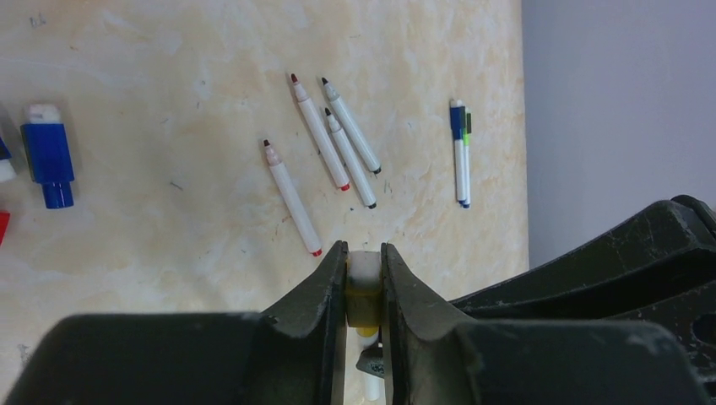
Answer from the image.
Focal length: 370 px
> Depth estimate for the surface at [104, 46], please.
15.8 centimeters.
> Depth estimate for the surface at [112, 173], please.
16.4 centimeters.
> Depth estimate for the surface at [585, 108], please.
55.7 centimeters.
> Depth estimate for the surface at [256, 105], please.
21.6 centimeters.
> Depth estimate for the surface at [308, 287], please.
9.4 centimeters.
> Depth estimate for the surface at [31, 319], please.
14.7 centimeters.
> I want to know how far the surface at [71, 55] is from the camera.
14.9 centimeters.
